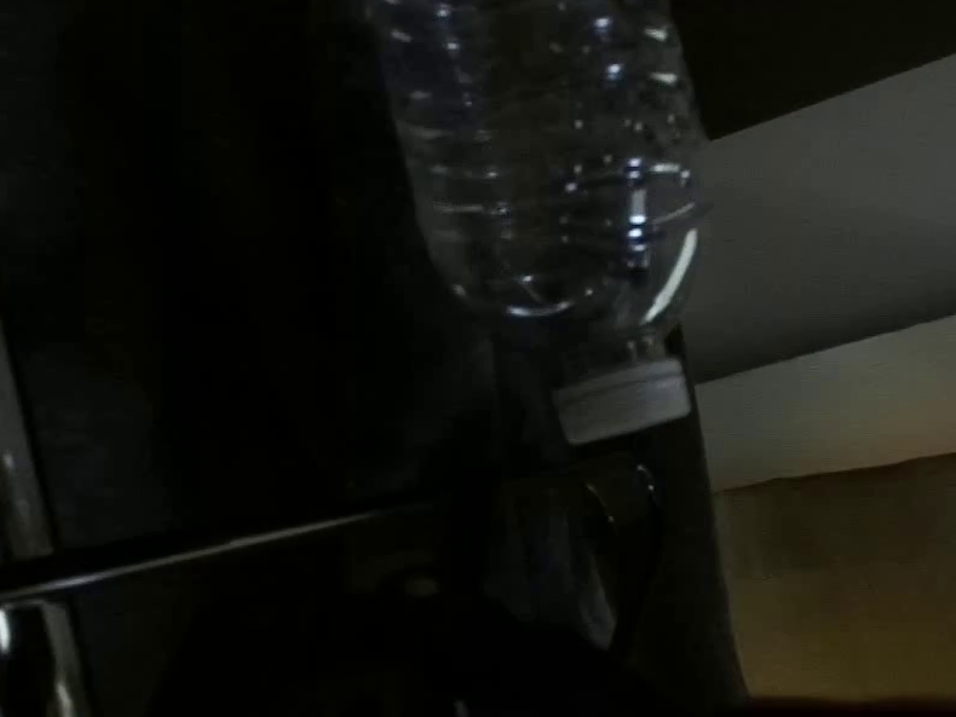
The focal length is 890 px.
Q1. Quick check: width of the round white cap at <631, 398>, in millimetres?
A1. around 13 millimetres

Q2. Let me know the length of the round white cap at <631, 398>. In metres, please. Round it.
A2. around 0.03 metres

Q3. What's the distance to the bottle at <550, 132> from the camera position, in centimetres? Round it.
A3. around 19 centimetres

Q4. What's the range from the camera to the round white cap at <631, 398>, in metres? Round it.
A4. around 0.18 metres

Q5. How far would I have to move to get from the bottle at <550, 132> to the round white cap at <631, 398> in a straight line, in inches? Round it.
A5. around 2 inches

